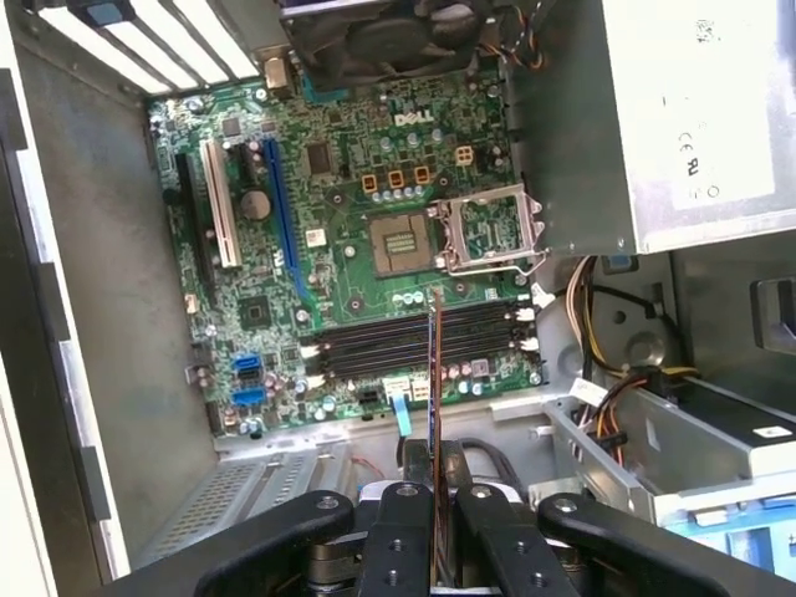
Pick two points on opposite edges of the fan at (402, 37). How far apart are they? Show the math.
True size: about 9.2 cm
Endpoints: (295, 50), (480, 29)
Apparent size = sqrt((480 - 295)^2 + (50 - 29)^2) = 186 px
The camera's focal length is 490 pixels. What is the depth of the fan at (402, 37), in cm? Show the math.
Depth = focal length * true size / apparent size = 490 * 9.2 / 186 = 24.2 cm
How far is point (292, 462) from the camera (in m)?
0.344
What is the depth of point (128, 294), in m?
0.287
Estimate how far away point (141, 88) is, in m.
0.323
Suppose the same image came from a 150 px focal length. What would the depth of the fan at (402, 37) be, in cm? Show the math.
Depth = focal length * true size / apparent size = 150 * 9.2 / 186 = 7.4 cm
